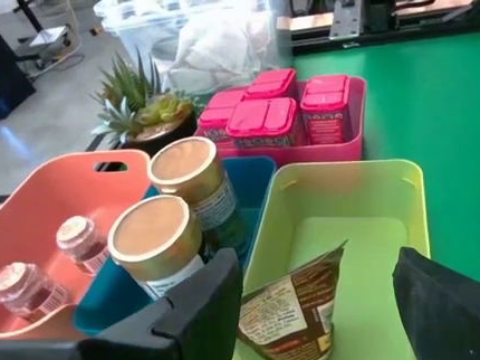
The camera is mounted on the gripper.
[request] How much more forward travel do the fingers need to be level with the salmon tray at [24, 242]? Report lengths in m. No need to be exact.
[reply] 0.25 meters
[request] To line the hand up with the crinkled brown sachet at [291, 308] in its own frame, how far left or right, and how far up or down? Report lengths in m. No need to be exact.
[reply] left: 0.01 meters; down: 0.09 meters
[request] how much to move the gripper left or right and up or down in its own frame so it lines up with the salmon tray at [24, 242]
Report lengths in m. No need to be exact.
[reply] left: 0.29 meters; down: 0.11 meters
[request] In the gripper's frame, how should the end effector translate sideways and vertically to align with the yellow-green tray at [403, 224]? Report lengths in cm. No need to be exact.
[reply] right: 11 centimeters; down: 8 centimeters
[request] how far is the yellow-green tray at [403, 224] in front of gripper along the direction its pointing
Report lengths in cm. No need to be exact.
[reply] 24 centimeters
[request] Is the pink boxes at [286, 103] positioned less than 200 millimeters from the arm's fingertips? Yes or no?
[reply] no
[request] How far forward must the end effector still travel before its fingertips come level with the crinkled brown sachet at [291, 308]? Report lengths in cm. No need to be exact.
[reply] 11 centimeters
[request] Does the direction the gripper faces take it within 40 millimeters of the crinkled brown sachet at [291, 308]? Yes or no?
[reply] no
